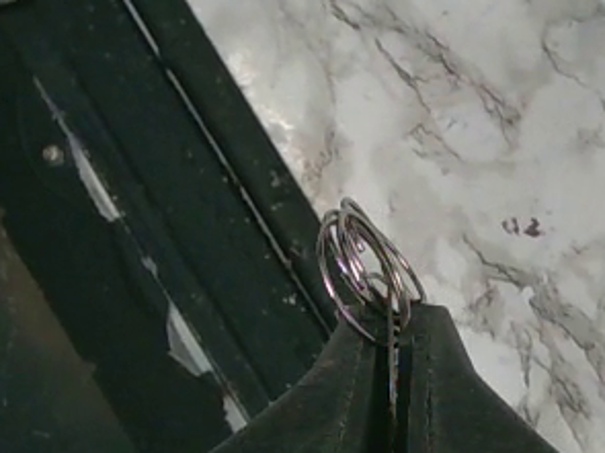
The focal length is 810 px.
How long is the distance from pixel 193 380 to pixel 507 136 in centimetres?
21.5

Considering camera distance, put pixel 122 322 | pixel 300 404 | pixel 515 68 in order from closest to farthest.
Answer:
pixel 300 404 < pixel 515 68 < pixel 122 322

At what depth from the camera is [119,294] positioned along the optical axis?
465mm

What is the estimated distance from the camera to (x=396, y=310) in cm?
13.3

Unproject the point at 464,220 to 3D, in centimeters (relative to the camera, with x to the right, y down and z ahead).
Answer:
(8.4, -0.3, 41.1)

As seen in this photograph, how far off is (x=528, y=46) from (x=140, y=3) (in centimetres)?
21.3

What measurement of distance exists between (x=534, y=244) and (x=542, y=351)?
0.182ft

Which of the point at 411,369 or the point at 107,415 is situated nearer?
the point at 411,369

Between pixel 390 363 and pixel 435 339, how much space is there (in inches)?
0.44

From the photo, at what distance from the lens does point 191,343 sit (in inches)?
17.87

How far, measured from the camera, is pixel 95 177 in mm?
466

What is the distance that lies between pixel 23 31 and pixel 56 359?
183 mm

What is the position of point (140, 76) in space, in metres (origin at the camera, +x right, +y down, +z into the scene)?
(-0.087, -0.082, 0.459)

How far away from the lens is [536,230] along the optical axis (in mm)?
401

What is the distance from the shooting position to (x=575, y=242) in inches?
15.57

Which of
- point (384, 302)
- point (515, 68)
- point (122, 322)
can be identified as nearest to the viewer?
point (384, 302)

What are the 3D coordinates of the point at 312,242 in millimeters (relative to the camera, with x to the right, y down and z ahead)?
(7, 9, 437)

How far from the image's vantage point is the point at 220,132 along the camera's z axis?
45.3 centimetres

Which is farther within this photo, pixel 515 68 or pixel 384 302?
pixel 515 68

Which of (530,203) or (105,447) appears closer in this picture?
(530,203)

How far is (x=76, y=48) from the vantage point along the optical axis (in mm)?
467

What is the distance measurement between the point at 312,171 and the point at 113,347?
149 millimetres

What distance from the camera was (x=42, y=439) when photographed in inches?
18.96
